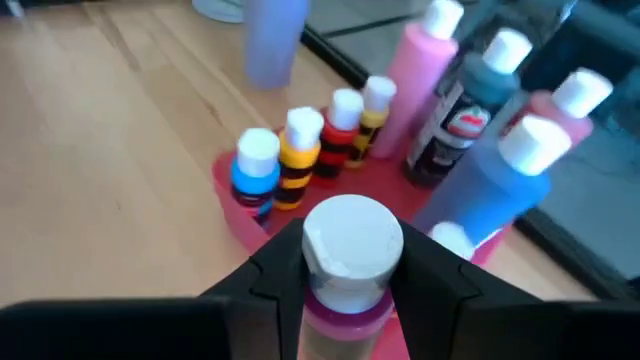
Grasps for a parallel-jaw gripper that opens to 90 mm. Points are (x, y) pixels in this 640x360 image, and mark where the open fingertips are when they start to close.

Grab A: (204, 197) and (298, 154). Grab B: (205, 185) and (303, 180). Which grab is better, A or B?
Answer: B

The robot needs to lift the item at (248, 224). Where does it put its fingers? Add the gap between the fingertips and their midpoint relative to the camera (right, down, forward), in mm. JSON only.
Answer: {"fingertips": [[199, 176], [307, 176]], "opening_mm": 75, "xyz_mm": [-44, -1, 229]}

